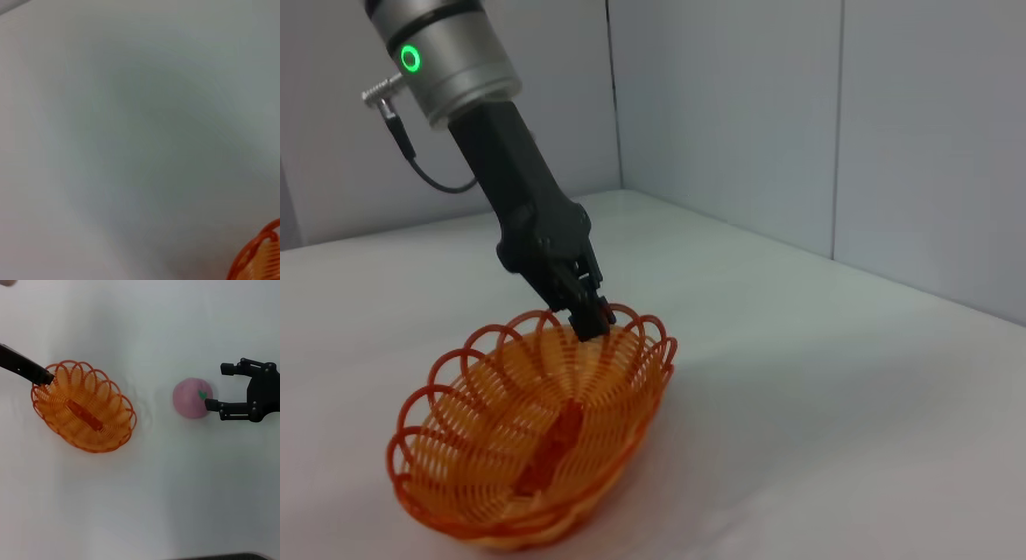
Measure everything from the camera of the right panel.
Determine the distance from the surface at (x=318, y=531) to the basket at (x=531, y=439). I need it in centimeters. Just the number.
10.7
Which is the closer of the two, the surface at (x=513, y=416) or the surface at (x=689, y=226)?
surface at (x=513, y=416)
Say the depth of the surface at (x=298, y=185). I need it in centimeters. Just the number.
77.9
Need depth of the basket at (x=531, y=439) from the camera. I need it in centimeters. Just the number.
38.2
